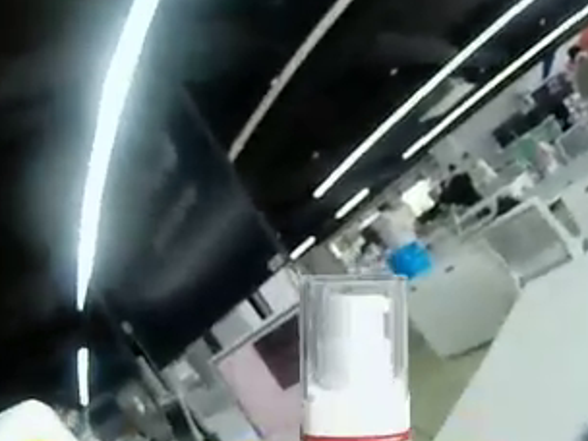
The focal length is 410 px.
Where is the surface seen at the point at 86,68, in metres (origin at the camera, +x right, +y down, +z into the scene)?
(-1.162, -0.861, 1.951)

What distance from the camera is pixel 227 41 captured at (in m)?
2.682

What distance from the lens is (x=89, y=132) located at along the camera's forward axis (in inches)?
91.99

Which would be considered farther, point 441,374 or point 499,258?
point 441,374

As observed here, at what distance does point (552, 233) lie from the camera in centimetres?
174.8

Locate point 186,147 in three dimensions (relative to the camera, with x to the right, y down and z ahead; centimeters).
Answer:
(-17.4, -11.9, 64.1)

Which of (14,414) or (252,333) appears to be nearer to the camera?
(14,414)

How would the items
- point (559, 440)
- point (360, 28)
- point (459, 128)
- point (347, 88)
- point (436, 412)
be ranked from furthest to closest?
point (459, 128), point (347, 88), point (360, 28), point (436, 412), point (559, 440)

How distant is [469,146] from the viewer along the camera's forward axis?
5266mm

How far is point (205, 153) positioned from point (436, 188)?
17.499 ft

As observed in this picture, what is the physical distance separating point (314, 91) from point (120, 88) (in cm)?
232.4

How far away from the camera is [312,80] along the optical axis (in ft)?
12.184

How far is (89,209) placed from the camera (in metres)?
2.504

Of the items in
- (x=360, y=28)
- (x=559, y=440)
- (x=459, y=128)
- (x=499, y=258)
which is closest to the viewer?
(x=559, y=440)

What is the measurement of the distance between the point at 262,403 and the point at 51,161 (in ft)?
7.425

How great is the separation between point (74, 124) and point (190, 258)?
202.1 cm

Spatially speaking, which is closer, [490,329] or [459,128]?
[490,329]

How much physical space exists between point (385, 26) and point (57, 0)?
283.1 cm

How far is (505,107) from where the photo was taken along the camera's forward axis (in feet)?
15.909

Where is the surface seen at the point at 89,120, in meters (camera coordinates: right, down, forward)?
(-1.270, -0.643, 2.270)

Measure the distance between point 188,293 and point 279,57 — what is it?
2.722 m

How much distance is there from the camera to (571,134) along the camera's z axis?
342.5cm

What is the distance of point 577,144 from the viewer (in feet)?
11.148
